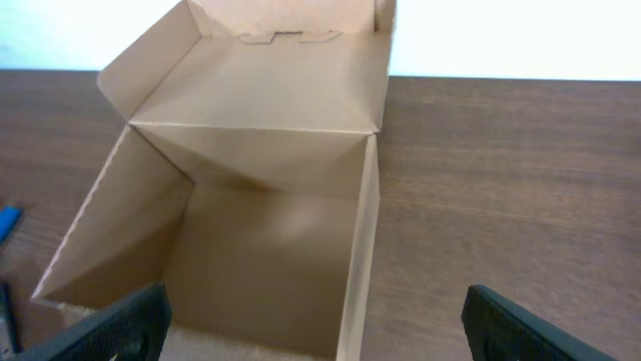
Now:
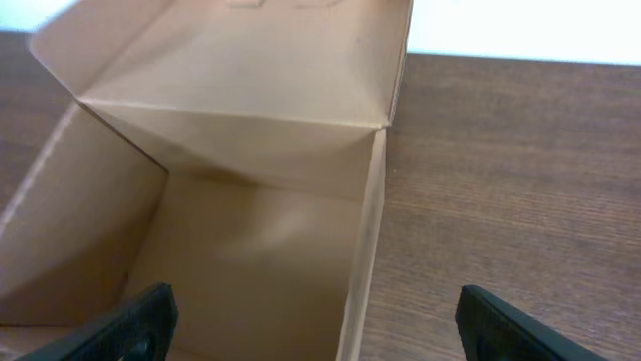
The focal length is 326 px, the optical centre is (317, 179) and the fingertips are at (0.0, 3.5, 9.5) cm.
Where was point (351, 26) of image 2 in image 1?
[345, 57]
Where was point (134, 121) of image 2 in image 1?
[171, 138]
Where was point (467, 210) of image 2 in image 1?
[449, 203]
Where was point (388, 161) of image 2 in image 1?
[380, 165]
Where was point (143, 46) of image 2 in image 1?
[178, 78]
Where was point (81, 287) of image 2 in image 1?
[126, 280]
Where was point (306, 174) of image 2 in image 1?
[313, 178]
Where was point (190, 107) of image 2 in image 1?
[219, 124]
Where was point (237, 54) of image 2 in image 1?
[253, 81]
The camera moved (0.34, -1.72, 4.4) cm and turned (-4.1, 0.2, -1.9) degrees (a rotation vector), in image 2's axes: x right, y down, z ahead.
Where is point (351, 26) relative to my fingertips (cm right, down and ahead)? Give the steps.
Match in image 1: (345, 57)
Lens distortion: small
Without the rotation = (345, 57) rotated by (4.1, -0.2, 1.9) degrees = (349, 31)
Parallax in y = 31 - 26 = 5 px, too small to triangulate
Depth ≈ 18.9 cm
Right of the camera = (x - centre x) * depth / focal length = (351 - 317) * 18.9 / 326 = 2.0 cm
Down from the camera = (y - centre y) * depth / focal length = (26 - 179) * 18.9 / 326 = -8.9 cm
Offset = (right, down, depth) - fingertips = (2.0, -8.9, 18.9) - (0.0, 3.5, 9.5) = (2.0, -12.4, 9.4) cm
Between the fingers? no
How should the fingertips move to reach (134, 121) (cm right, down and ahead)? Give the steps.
Match in image 1: (171, 138)
Lens distortion: small
Without the rotation = (171, 138) rotated by (4.1, -0.2, 1.9) degrees = (170, 109)
Parallax in x = 170 - 134 = 36 px
Pixels from centre = 170 - 317 = -147 px
Depth = (focal length * move right - pixels from centre * move ahead) / parallax = (326 * 0.34 - (-147) * 4.4) / 36 = (110.84 - (-646.8)) / 36 = 757.64 / 36 = 21.0 cm
Right of the camera = (x - centre x) * depth / focal length = (134 - 317) * 21.0 / 326 = -11.8 cm
Down from the camera = (y - centre y) * depth / focal length = (121 - 179) * 21.0 / 326 = -3.7 cm
Offset = (right, down, depth) - fingertips = (-11.8, -3.7, 21.0) - (0.0, 3.5, 9.5) = (-11.8, -7.2, 11.5) cm
Between the fingers? no
